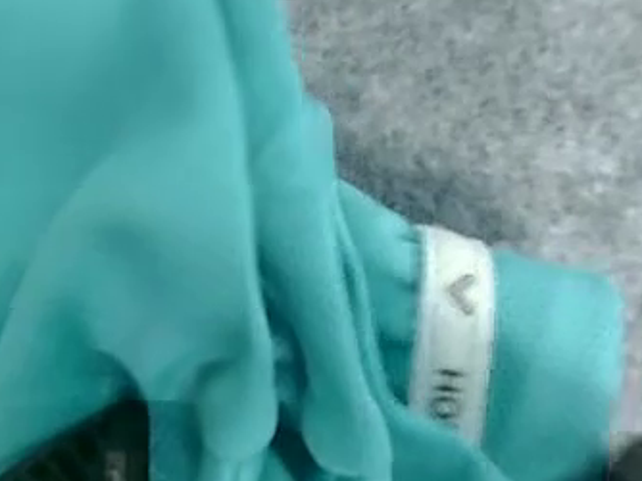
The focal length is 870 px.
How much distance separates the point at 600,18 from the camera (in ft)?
0.512

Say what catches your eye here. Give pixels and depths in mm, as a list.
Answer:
- white neck label (454, 331): 126 mm

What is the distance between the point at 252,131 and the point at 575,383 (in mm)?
57

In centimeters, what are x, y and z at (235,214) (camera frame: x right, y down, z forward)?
(-1.2, -0.4, 11.7)

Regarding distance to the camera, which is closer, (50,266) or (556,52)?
(50,266)

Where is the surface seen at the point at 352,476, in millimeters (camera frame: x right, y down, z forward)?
(4, 32, 119)

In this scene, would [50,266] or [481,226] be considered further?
[481,226]

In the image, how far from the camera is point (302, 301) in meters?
0.120

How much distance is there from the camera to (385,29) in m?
0.149

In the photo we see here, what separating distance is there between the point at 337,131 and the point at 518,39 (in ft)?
0.113

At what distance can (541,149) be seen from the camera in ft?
0.507

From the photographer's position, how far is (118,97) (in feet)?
0.402

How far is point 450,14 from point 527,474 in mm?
76

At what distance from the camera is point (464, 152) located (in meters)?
0.152

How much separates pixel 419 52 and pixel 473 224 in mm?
30

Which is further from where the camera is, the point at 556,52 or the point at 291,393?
the point at 556,52

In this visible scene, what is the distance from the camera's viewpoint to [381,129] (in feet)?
0.490

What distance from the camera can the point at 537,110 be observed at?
0.154 m
